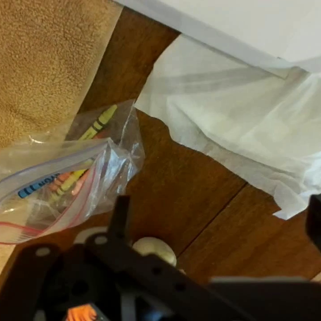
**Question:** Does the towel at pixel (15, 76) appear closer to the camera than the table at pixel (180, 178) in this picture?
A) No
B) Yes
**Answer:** B)

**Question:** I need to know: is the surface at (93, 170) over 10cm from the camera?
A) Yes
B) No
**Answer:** A)

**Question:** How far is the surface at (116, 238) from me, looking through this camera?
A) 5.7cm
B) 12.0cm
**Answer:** B)

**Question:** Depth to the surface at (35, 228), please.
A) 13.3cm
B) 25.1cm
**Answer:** B)

